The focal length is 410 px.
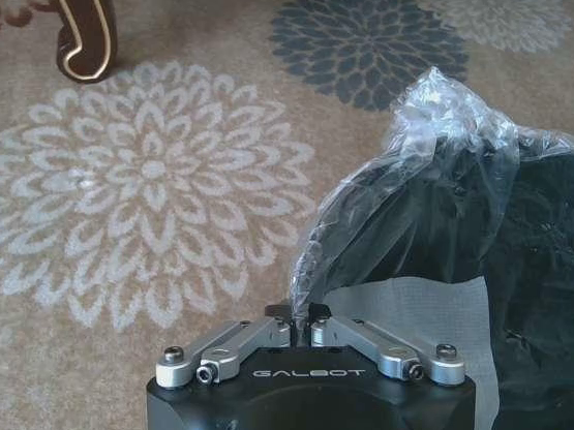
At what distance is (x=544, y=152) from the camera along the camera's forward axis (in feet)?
0.709

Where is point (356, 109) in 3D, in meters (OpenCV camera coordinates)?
(0.112, -0.172, 0.669)

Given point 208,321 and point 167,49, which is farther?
point 167,49

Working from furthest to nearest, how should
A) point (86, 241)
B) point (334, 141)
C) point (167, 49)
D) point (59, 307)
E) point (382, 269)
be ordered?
point (167, 49) → point (334, 141) → point (86, 241) → point (59, 307) → point (382, 269)

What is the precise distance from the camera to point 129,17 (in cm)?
72.9

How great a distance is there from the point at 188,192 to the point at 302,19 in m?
0.451

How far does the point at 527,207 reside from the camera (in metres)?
0.228

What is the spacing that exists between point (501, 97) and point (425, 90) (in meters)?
0.603

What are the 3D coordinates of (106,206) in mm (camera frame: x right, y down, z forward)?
(-234, -11, 519)

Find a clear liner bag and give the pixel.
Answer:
(428, 130)

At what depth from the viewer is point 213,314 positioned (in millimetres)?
462

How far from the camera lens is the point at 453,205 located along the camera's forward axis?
0.223 metres

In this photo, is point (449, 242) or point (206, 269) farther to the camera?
point (206, 269)

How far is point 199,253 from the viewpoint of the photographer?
0.500 metres

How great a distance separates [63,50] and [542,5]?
0.969 metres

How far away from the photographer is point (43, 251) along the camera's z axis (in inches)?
18.76

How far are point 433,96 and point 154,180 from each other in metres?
0.419

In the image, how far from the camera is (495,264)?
235 mm

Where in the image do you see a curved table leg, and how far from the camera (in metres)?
(82,22), 0.554 metres
